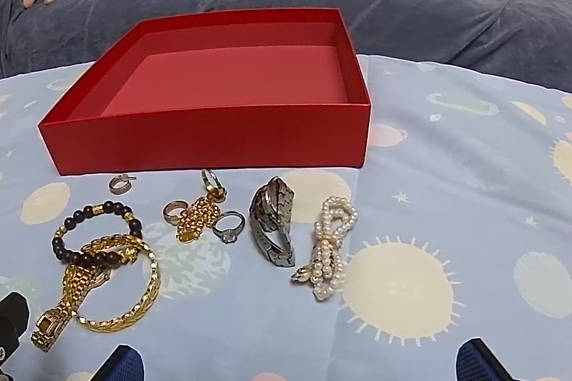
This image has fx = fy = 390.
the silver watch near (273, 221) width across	2.4 cm
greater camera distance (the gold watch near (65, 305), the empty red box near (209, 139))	The empty red box
